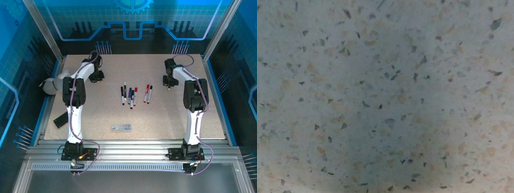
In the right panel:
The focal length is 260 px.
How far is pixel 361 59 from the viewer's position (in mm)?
92

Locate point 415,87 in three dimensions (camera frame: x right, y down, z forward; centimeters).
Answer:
(1.1, -0.3, 9.3)

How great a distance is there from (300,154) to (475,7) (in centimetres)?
8.2

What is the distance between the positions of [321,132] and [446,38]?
5.6 cm

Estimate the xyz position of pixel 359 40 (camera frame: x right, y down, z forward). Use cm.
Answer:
(-0.9, -1.9, 9.1)

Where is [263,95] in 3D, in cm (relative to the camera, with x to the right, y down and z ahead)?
(-4.4, 0.0, 9.4)

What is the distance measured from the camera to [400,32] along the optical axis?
0.297 feet

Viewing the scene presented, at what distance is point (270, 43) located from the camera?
0.299 ft

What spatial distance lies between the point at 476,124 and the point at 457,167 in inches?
0.70

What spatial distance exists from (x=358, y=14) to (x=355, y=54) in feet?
0.043

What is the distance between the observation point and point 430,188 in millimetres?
98

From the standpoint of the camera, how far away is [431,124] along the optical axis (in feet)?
0.311

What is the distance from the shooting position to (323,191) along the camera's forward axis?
99 millimetres

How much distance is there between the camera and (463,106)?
0.094 meters

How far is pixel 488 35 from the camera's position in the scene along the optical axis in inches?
3.56

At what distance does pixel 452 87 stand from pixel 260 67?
2.73 inches

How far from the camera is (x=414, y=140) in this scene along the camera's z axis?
96 millimetres

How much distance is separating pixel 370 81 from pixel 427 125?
0.027 meters
